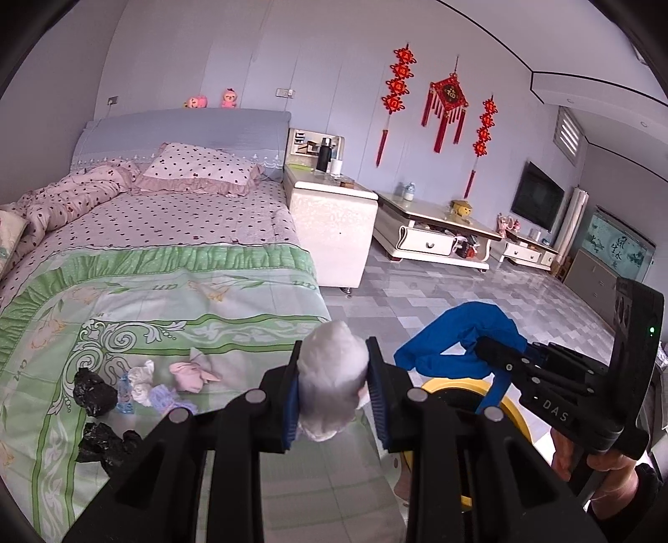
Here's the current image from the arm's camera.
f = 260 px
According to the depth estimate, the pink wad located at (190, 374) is 32 cm from the camera.
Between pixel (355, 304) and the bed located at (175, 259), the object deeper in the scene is pixel (355, 304).
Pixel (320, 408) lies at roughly 9 cm from the camera.
